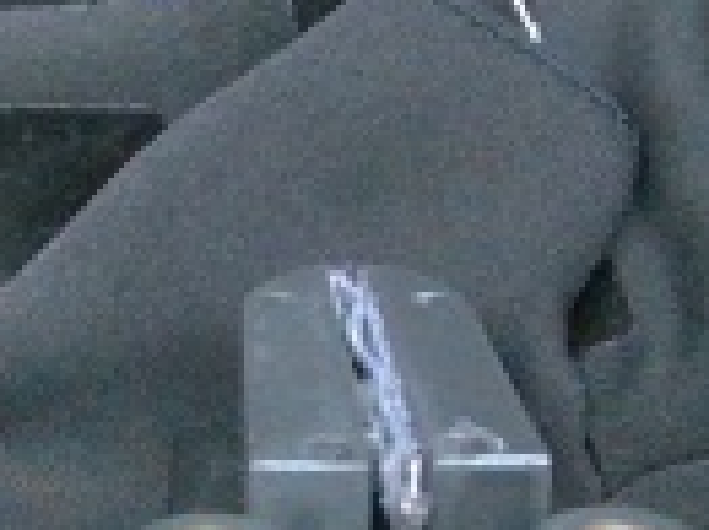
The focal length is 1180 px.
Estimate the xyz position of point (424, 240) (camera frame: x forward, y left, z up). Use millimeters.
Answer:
(103, -6, 2)

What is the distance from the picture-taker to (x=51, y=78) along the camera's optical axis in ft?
0.34

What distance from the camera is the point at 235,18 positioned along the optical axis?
106 mm

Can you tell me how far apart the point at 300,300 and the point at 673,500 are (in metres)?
0.04

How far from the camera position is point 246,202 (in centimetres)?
10.1

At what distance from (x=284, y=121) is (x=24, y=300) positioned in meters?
0.03

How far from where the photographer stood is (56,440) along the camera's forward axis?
0.10 m

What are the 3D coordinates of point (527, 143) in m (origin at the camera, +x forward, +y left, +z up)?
(0.106, -0.015, 0.011)

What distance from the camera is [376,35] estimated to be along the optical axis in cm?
10.6

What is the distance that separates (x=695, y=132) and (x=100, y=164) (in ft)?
0.17

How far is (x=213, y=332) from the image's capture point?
0.326 ft

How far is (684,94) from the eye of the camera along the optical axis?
0.11m

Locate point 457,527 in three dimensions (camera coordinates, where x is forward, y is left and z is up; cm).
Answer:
(7.0, -0.6, -1.6)

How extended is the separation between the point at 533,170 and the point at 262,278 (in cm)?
2.6

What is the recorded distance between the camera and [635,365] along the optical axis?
0.10 m

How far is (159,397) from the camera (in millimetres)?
99
